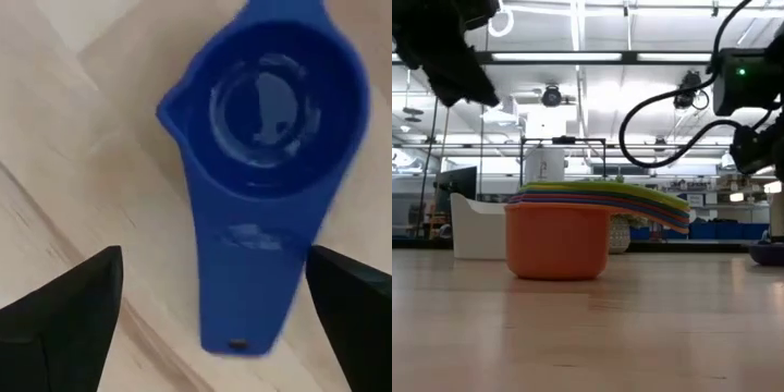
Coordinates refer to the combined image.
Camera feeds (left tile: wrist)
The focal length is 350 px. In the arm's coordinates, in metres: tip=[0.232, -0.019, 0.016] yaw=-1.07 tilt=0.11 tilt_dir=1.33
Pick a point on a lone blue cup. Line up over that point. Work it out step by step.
Lone blue cup: at (273, 147)
Spot straight below the gripper: (219, 245)
Offset right in the image ≈ 0.017 m
Offset up in the image ≈ 0.033 m
Image right, in the arm's axes = (cos(yaw), sin(yaw)) = (cos(-1.07), sin(-1.07)) = (0.480, -0.877)
Image up, in the arm's axes = (-sin(yaw), cos(yaw)) = (0.877, 0.480)
Move = offset right × image right + offset up × image up = 0.017 × (0.480, -0.877) + 0.033 × (0.877, 0.480) = (0.037, 0.001) m
New position = tip + move = (0.232, -0.019) + (0.037, 0.001) = (0.269, -0.018) m
Distance to move = √(0.037² + 0.001²) = 0.037 m
Already lined up (within 0.02 m)? 0.037 ≥ 0.02, so no
